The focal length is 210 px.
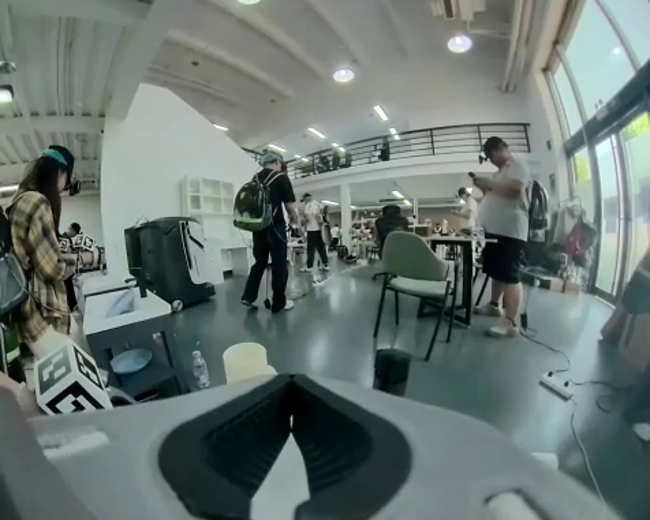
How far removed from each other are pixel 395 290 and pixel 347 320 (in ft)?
2.025

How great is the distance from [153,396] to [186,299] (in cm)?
138.1

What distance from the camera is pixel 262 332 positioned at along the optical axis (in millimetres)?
1622

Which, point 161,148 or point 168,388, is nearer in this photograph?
point 168,388

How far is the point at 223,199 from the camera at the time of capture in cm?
355.9

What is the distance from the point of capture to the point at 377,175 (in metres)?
5.590

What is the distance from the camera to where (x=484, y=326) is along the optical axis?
158.7cm

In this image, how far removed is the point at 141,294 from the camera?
2.952ft

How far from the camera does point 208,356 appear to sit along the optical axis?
1.193m

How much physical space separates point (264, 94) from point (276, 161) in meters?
5.576

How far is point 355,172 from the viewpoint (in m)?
5.749

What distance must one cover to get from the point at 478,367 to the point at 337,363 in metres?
0.907

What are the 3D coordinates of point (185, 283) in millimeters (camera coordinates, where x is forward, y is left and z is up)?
(1989, 1566, -250)

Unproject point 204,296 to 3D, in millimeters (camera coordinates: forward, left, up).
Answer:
(2228, 1469, -445)

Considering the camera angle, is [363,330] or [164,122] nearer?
[363,330]

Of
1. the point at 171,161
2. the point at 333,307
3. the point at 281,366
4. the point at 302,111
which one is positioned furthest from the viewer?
the point at 302,111

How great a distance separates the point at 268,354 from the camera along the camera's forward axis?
131.2 cm

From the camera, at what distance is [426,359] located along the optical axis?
1216 millimetres

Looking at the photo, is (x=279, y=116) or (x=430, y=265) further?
(x=279, y=116)

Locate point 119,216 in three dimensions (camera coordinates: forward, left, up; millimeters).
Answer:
(1682, 2337, 556)

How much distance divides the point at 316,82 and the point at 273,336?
710.9 cm

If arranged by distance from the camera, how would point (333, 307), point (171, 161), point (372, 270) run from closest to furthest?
1. point (333, 307)
2. point (171, 161)
3. point (372, 270)

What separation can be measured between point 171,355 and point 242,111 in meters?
7.777
